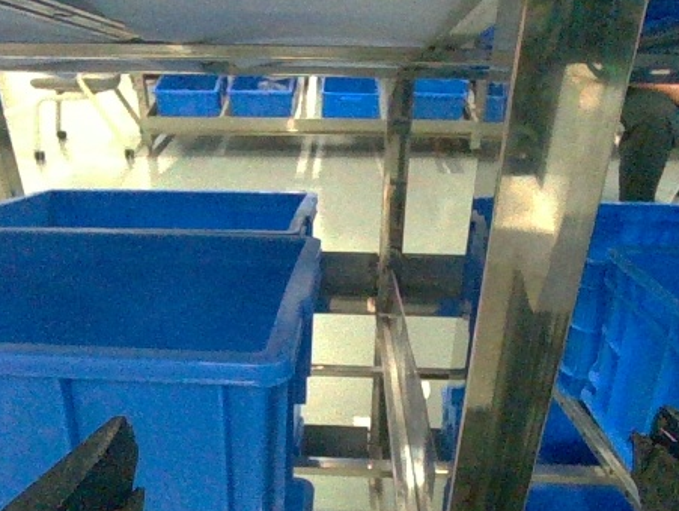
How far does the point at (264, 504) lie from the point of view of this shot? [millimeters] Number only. 398
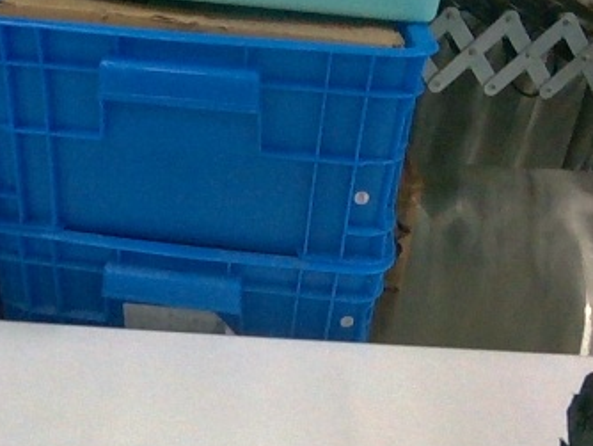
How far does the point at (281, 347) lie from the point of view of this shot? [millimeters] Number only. 512
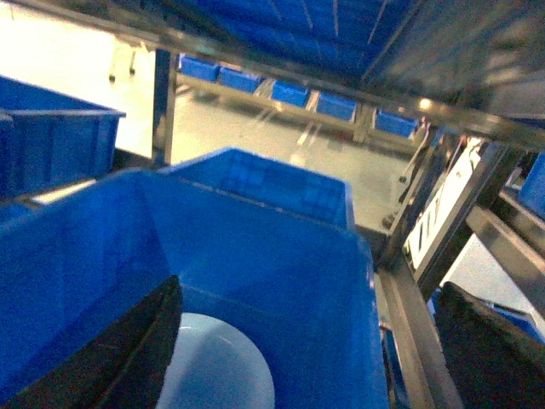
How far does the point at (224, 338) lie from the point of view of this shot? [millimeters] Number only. 417
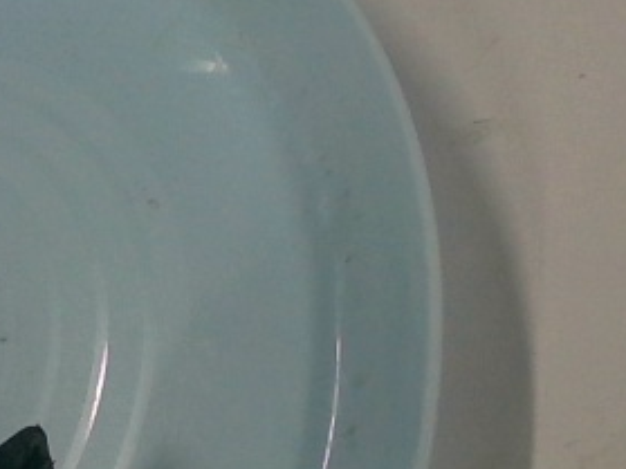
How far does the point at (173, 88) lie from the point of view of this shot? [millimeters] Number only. 139
